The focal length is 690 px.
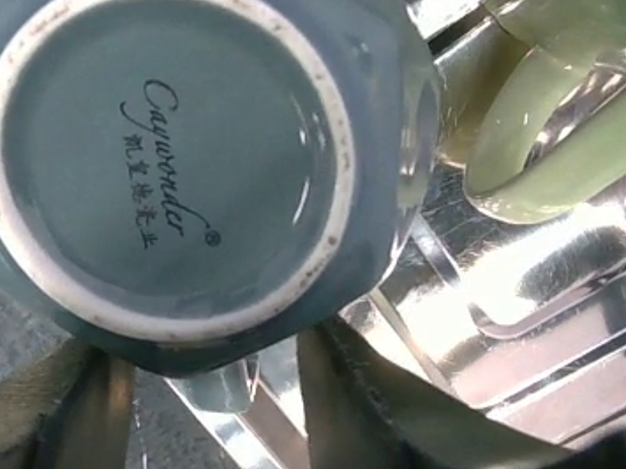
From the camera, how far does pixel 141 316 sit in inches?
3.60

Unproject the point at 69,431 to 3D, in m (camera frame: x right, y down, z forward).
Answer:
(-0.029, 0.024, 0.080)

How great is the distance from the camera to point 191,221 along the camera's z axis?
0.088 metres

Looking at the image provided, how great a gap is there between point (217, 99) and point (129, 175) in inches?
0.59

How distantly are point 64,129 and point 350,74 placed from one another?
36mm

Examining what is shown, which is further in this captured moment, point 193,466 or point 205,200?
point 193,466

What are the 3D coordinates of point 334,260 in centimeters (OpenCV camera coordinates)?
(0.2, 0.3, 8.9)

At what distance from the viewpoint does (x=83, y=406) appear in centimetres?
8.7

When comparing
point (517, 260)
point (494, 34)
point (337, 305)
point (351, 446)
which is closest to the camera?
point (351, 446)

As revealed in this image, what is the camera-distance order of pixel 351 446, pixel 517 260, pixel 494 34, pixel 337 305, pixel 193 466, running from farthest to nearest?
pixel 193 466 → pixel 517 260 → pixel 494 34 → pixel 337 305 → pixel 351 446

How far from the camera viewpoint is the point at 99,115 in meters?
0.082

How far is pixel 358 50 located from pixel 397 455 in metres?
0.044

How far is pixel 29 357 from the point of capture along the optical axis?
216 mm

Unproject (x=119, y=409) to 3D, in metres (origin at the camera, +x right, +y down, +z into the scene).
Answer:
(-0.030, 0.027, 0.105)

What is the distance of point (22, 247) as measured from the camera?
87 mm

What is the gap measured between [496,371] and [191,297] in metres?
0.154

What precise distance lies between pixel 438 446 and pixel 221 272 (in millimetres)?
35

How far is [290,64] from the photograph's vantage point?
0.260 ft

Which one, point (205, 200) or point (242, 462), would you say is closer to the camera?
point (205, 200)

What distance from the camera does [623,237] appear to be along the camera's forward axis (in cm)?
21.0

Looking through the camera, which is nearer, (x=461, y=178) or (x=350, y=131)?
(x=350, y=131)

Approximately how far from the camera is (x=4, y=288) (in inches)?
3.62
